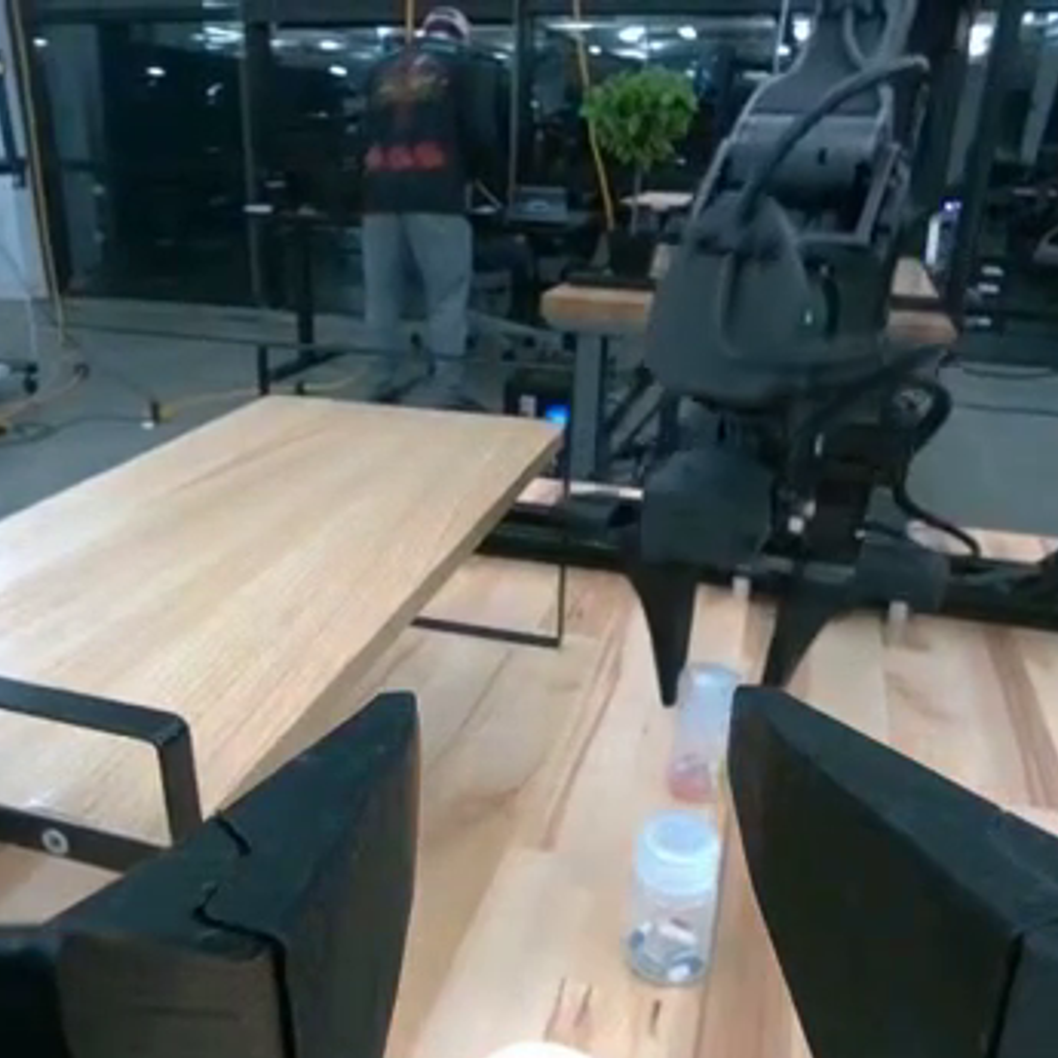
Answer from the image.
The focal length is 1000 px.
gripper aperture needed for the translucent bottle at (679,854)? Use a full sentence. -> The translucent bottle at (679,854) is roughly 3.2cm across.
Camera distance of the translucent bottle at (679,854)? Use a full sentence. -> From where the picture was taken, the translucent bottle at (679,854) is about 36.6cm away.
